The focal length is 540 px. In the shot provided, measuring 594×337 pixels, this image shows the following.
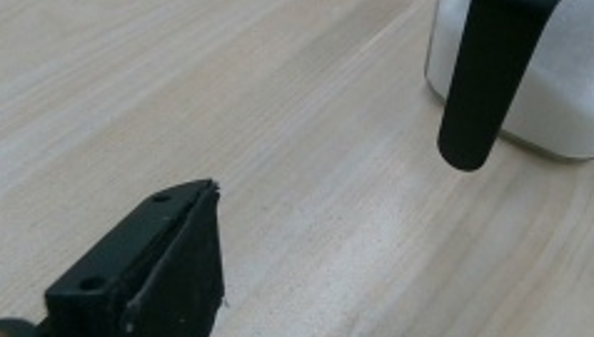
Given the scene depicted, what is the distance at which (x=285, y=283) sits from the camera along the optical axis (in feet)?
0.512

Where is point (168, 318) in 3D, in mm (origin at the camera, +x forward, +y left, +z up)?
(78, 17, -21)

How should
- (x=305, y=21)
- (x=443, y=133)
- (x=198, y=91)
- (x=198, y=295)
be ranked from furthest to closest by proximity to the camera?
(x=305, y=21) > (x=198, y=91) > (x=443, y=133) > (x=198, y=295)

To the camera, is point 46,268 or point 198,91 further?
point 198,91

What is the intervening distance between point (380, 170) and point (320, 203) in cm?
2.4

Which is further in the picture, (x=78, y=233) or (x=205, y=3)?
(x=205, y=3)

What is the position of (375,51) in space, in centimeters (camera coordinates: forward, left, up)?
(21.7, -3.2, 4.7)

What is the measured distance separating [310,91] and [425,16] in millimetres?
69

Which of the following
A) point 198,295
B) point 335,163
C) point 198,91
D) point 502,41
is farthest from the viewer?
point 198,91

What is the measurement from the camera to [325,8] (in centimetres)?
23.6

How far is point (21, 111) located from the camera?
202 mm

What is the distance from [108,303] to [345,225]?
0.351 feet

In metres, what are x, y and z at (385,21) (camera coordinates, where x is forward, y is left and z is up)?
(0.229, -0.038, 0.063)

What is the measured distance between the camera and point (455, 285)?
0.152 m

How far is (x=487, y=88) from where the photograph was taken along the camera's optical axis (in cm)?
13.3

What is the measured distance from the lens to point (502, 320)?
0.145 meters

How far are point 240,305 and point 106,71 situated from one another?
0.110 meters

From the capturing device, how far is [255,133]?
0.192m

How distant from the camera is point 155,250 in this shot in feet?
0.255

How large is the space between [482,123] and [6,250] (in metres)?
0.139

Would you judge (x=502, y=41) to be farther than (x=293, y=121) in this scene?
No

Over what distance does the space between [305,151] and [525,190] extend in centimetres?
7.5

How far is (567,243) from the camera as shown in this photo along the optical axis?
0.158m
